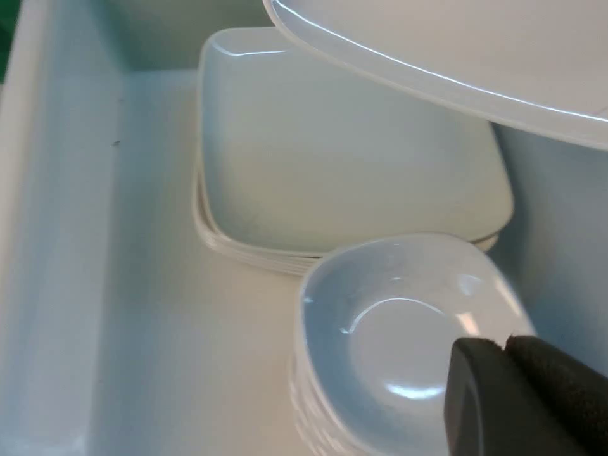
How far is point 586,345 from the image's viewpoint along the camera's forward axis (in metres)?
0.393

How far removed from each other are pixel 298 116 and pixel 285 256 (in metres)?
0.133

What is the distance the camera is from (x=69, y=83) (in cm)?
42.8

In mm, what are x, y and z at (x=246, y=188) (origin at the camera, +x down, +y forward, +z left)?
(-31, 448, 45)

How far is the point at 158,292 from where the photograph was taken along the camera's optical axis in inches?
17.84

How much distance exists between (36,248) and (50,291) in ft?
0.104

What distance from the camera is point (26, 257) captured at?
1.079ft

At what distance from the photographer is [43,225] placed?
1.169 feet

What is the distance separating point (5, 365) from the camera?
0.970ft

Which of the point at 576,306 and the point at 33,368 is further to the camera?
the point at 576,306

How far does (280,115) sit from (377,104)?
84 millimetres

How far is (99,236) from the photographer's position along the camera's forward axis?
457mm

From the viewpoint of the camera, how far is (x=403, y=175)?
0.461m

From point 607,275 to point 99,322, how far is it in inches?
14.07

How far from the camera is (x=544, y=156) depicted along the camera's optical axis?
436mm

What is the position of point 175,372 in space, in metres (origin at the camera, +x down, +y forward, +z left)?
(0.107, 0.420, 0.096)

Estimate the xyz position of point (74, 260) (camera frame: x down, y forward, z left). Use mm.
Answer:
(23, 401, 164)

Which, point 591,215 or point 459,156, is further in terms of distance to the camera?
point 459,156

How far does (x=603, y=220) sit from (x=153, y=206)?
1.126 ft

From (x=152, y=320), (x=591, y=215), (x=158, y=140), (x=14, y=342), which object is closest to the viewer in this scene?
(x=14, y=342)

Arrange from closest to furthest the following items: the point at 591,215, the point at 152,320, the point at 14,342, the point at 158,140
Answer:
the point at 14,342
the point at 591,215
the point at 152,320
the point at 158,140

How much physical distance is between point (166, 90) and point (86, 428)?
1.081 feet

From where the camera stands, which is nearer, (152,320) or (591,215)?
(591,215)
